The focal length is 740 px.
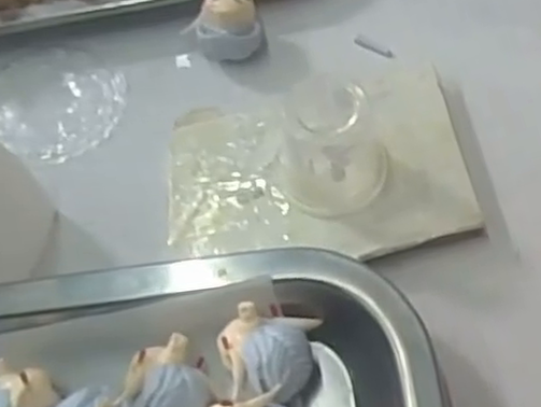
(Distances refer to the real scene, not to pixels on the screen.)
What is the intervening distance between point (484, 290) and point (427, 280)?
1.9 centimetres

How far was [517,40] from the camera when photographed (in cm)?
28.1

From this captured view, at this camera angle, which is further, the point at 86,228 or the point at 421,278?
the point at 86,228

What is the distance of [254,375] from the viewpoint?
21.2cm

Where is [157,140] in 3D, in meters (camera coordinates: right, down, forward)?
(-0.041, -0.024, 0.281)

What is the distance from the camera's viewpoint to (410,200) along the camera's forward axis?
247mm

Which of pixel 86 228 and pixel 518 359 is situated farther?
pixel 86 228

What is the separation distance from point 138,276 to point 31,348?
1.52 inches

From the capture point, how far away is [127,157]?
280mm

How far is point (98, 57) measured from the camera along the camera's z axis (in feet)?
0.997

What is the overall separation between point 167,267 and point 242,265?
0.075 ft

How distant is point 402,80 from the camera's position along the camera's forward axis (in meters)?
0.270

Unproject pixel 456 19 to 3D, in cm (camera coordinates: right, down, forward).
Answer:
(7.5, -7.4, 29.1)

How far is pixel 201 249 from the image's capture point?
24.7 centimetres

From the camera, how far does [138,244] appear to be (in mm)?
260

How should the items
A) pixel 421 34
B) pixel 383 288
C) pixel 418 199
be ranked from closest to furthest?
pixel 383 288, pixel 418 199, pixel 421 34

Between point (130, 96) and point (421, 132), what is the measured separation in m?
0.112

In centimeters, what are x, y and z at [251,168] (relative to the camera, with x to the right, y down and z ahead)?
(-0.6, -1.2, 26.0)

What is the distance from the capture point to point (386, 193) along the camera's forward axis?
9.79 inches

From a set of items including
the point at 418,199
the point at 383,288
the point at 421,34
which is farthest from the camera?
the point at 421,34

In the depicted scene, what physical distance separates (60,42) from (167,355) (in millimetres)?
149

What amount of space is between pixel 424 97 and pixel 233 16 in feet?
0.254
